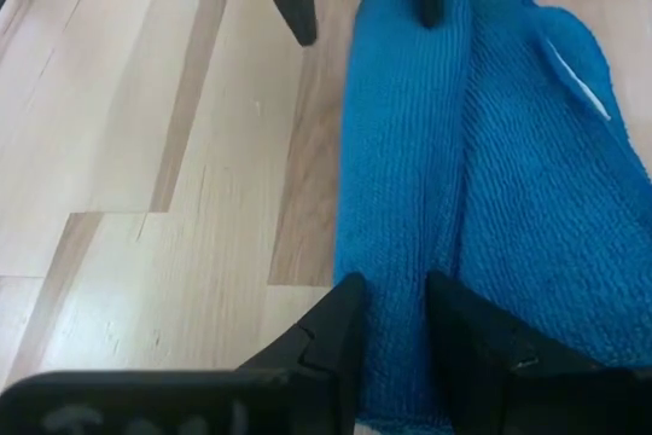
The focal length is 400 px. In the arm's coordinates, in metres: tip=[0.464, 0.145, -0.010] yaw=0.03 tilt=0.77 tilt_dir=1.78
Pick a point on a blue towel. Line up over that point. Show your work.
Blue towel: pixel (498, 193)
Where the gripper would land: (388, 285)
Offset right in the image ≈ 0.032 m
Offset up in the image ≈ 0.026 m
Image right, in the arm's axes = (cos(yaw), sin(yaw)) = (cos(0.03), sin(0.03)) = (1.000, 0.030)
Image up, in the arm's axes = (-sin(yaw), cos(yaw)) = (-0.030, 1.000)
Move = offset right × image right + offset up × image up = 0.032 × (1.000, 0.030) + 0.026 × (-0.030, 1.000) = (0.031, 0.027) m
New position = tip + move = (0.464, 0.145) + (0.031, 0.027) = (0.495, 0.172) m
Length of the move = √(0.031² + 0.027²) = 0.041 m
Already lined up (within 0.02 m)? 0.041 ≥ 0.02, so no
